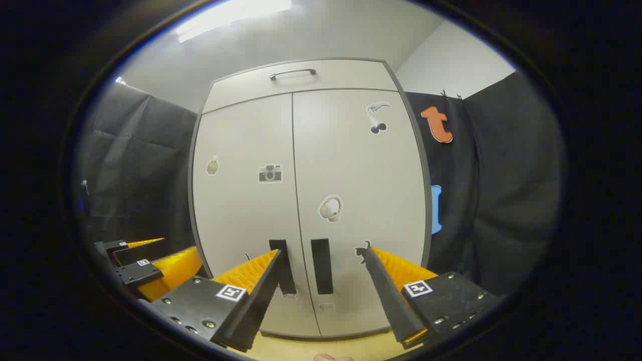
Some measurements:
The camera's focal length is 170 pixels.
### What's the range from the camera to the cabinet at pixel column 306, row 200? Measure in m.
0.262 m.

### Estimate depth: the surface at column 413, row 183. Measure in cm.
About 25.8 cm.

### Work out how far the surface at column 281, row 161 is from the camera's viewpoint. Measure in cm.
The camera is 26.9 cm from the surface at column 281, row 161.

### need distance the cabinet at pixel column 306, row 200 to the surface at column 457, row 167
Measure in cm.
approx 81.3 cm

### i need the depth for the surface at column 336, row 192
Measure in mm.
Looks like 262 mm.

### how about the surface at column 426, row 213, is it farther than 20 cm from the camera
yes

